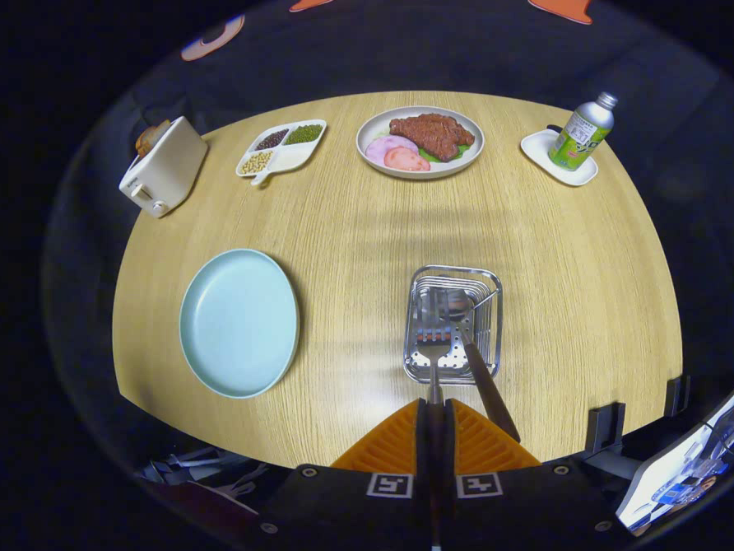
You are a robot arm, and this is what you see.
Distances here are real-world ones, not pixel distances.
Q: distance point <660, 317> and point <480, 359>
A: around 34.6 centimeters
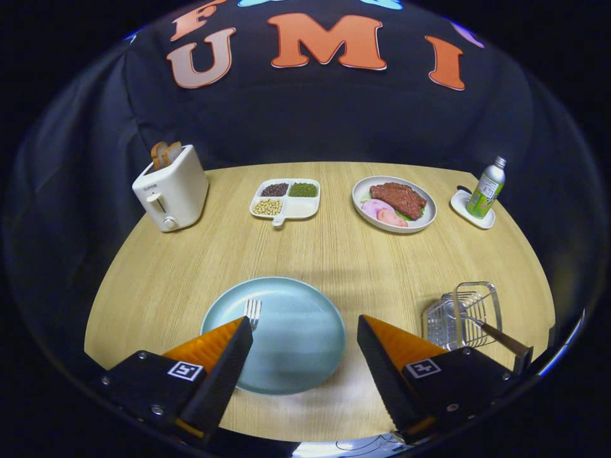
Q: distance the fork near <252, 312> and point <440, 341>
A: around 27.3 centimeters
